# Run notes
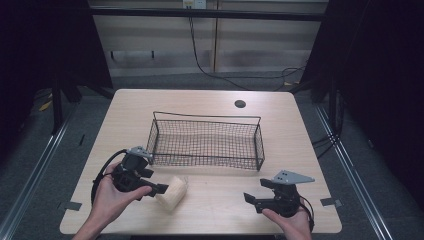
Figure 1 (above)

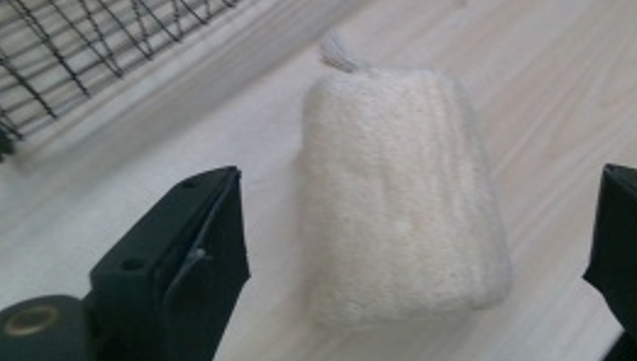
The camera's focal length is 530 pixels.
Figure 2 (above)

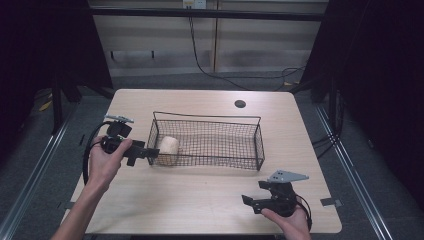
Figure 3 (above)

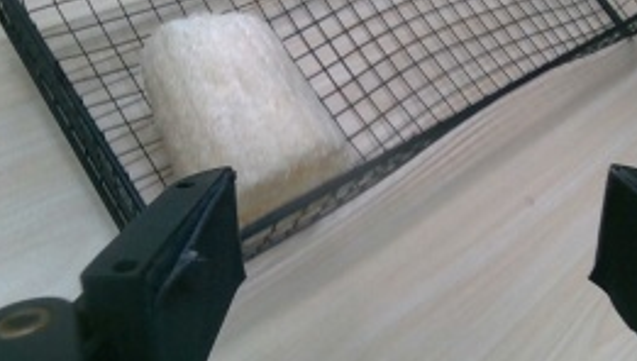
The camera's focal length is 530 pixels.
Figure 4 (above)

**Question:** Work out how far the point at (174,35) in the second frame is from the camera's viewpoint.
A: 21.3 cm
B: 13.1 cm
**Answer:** A

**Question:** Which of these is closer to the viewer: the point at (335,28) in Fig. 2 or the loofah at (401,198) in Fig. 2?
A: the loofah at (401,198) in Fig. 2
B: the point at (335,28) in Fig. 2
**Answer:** A

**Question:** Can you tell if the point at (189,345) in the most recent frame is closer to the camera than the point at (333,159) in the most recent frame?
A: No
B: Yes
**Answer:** B

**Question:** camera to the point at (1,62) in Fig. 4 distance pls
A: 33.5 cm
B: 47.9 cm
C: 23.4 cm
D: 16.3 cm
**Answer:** C

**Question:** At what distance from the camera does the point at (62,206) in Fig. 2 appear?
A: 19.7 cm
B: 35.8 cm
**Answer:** A

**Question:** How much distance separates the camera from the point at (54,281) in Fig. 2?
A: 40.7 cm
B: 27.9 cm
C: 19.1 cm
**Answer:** C

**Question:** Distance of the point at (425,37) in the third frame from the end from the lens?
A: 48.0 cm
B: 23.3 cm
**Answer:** B

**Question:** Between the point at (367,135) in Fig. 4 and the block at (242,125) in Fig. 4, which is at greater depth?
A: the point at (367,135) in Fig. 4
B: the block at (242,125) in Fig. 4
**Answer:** A

